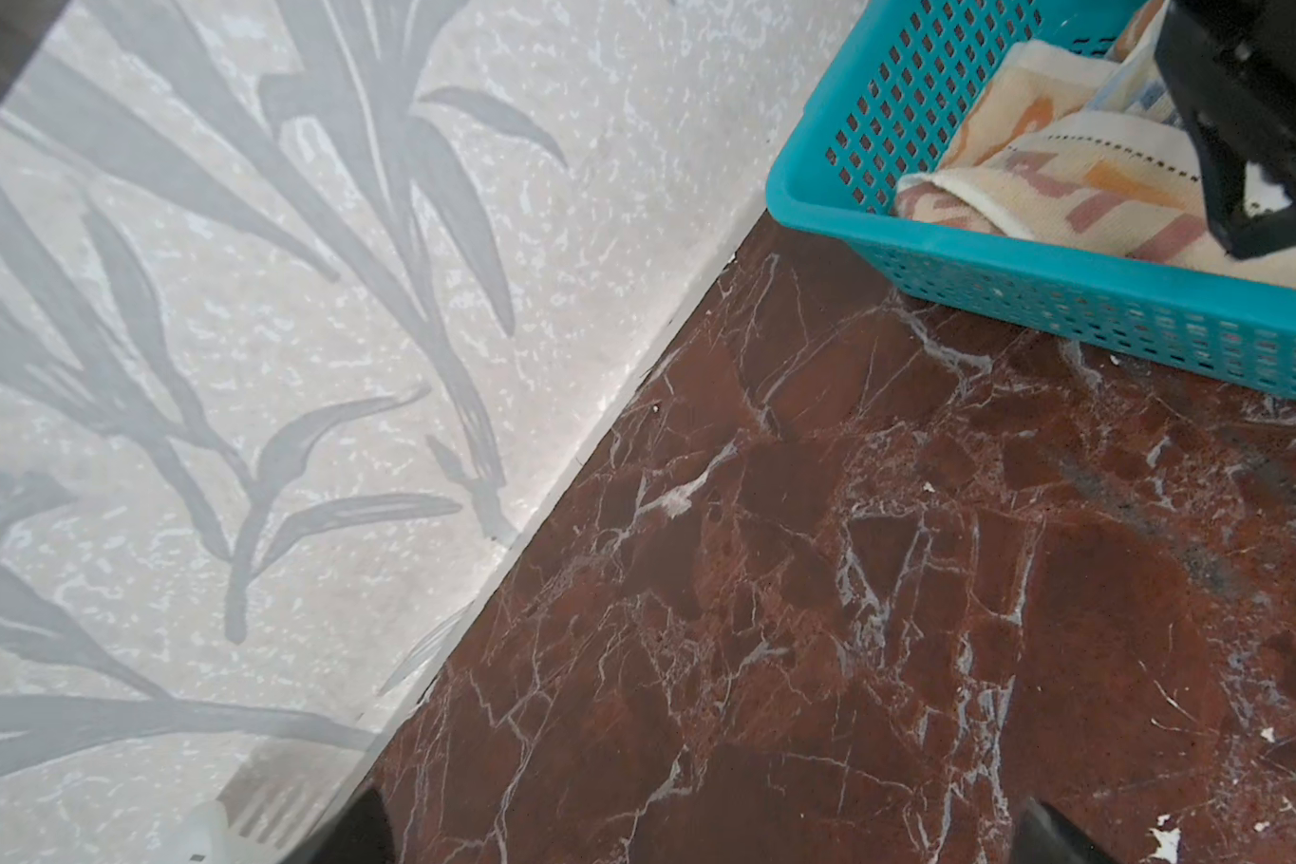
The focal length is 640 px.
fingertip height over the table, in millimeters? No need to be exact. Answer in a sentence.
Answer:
To bring its tips level with the table, the hand must descend 229 millimeters.
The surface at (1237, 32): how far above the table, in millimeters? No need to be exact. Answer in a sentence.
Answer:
Measured up from the table, the surface at (1237, 32) is at 182 millimeters.
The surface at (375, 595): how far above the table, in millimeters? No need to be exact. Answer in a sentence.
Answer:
Measured up from the table, the surface at (375, 595) is at 56 millimeters.
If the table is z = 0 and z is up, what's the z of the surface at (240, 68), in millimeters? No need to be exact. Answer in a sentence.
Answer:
The surface at (240, 68) is 283 millimeters above the table.
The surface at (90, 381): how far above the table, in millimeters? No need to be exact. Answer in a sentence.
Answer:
Relative to the table, the height of the surface at (90, 381) is 263 millimeters.
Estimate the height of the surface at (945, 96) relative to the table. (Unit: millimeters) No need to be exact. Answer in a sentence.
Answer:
The surface at (945, 96) is 46 millimeters above the table.
